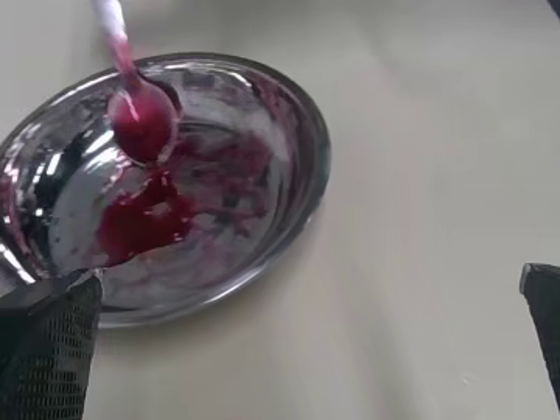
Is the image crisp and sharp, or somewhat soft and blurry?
Somewhat soft and blurry

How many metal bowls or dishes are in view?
Just one

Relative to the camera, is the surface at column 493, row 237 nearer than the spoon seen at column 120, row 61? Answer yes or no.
Yes.

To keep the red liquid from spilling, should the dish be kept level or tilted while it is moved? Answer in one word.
Level

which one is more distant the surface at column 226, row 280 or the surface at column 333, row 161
The surface at column 333, row 161, I'd say.

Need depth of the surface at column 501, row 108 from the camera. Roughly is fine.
Estimated at 27 cm.

